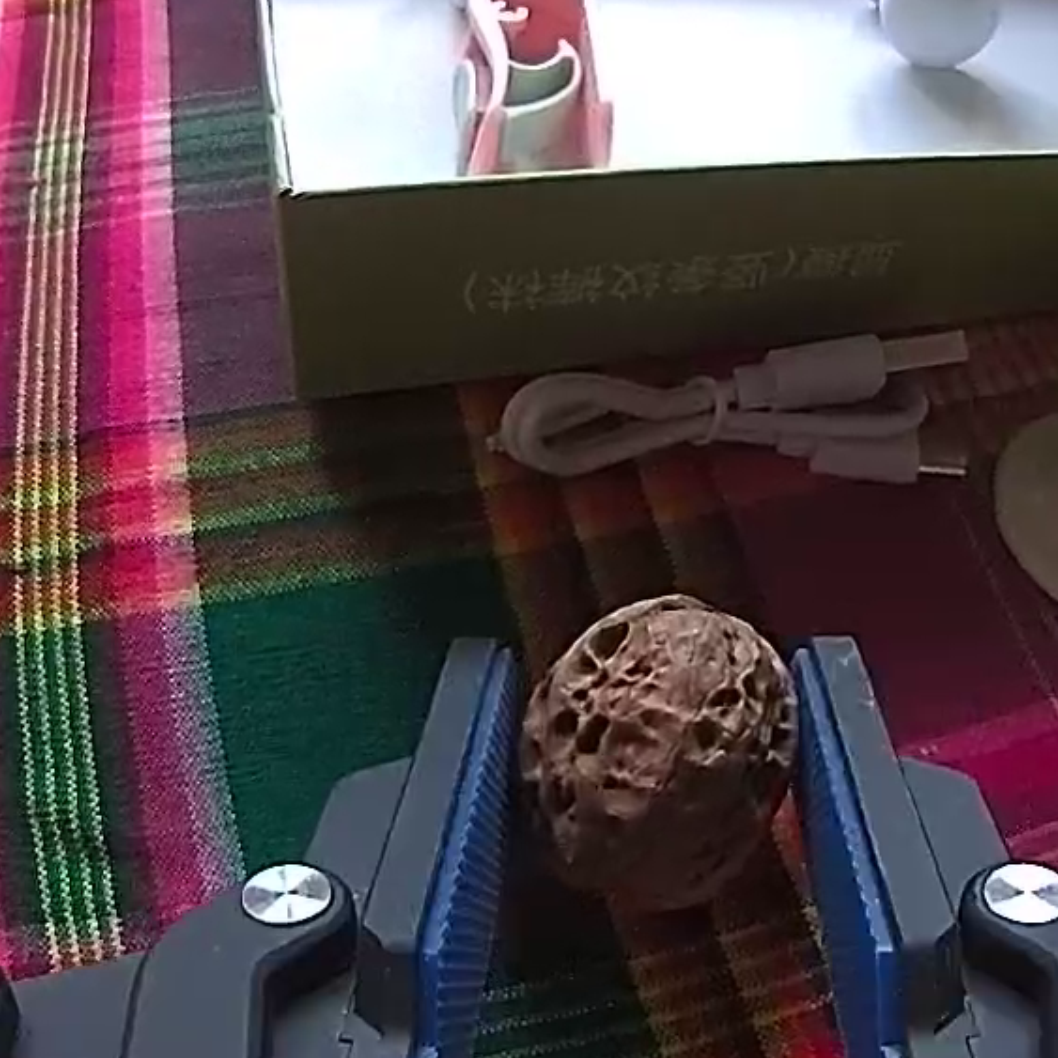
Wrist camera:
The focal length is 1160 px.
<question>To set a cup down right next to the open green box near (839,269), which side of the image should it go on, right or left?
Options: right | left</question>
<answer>right</answer>
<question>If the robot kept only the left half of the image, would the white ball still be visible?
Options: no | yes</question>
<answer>no</answer>
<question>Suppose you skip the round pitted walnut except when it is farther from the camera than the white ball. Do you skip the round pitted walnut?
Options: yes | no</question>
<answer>yes</answer>
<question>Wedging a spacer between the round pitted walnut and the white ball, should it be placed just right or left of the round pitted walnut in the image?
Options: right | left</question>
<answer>right</answer>
